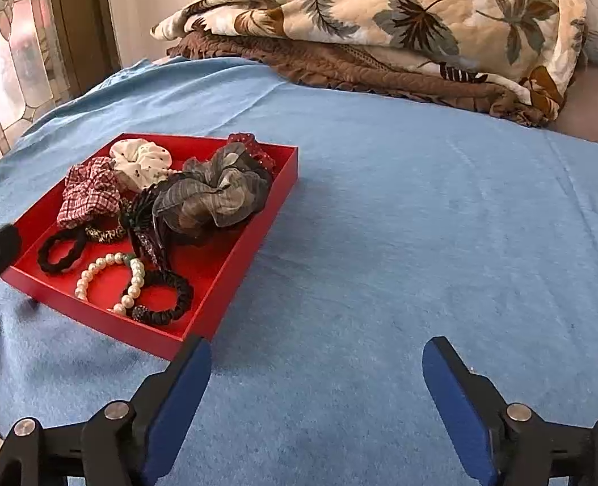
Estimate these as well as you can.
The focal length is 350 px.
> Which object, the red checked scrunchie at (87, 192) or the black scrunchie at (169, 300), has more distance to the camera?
the red checked scrunchie
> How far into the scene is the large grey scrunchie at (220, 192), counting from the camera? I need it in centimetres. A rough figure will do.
22 cm
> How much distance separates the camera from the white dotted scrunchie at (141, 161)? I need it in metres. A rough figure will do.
0.35 m
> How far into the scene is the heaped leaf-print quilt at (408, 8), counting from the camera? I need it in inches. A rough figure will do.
18 in
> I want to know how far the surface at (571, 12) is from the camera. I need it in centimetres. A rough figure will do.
34 cm
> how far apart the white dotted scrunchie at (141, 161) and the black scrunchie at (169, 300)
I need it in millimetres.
188 mm
